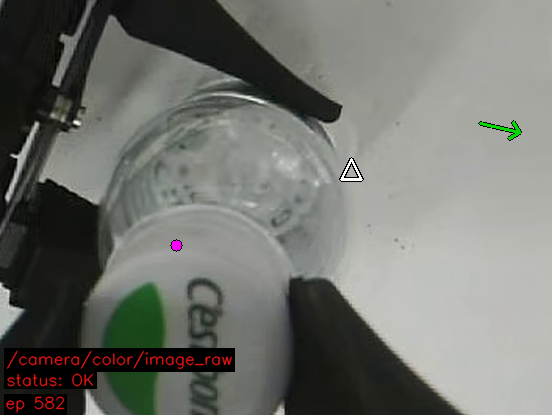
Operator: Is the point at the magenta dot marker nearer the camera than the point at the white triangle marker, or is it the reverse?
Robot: the point at the magenta dot marker
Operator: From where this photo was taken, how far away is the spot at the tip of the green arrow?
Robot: approx. 27.3 centimetres
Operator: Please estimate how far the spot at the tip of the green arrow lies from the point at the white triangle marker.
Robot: approx. 5.8 centimetres
